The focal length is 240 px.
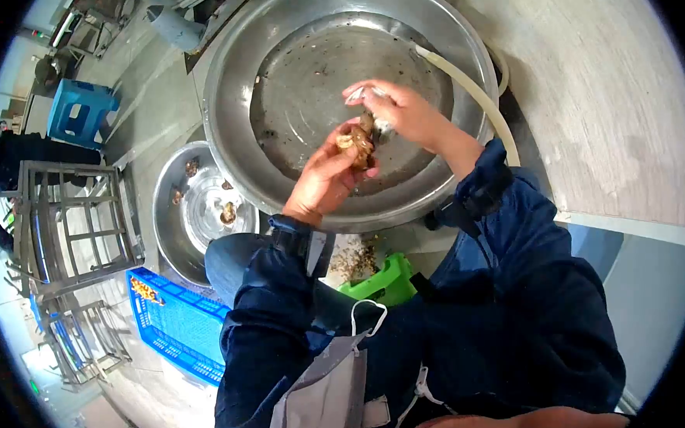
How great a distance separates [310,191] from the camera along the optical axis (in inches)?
12.97

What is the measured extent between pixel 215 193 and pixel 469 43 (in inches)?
39.10

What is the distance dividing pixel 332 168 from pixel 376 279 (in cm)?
51.1

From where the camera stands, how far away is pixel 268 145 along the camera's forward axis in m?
0.644

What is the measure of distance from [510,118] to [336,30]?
0.760m

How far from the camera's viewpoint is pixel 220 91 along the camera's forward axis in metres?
0.527

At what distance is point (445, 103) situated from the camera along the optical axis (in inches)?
23.16

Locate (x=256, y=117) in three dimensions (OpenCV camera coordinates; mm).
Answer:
(-257, -284, 638)

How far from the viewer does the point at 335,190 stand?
35.2 cm

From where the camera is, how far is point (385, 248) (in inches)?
32.93

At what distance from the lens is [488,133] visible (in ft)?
1.461

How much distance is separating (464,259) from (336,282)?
1.848ft

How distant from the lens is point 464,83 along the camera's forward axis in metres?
0.455

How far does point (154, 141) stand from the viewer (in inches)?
34.27

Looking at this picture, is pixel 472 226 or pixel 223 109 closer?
pixel 472 226

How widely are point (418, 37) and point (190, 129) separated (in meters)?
0.990

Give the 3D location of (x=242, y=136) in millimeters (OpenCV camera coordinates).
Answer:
(-277, -211, 592)

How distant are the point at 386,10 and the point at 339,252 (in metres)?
0.850

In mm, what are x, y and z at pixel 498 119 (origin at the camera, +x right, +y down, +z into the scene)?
(350, -203, 418)
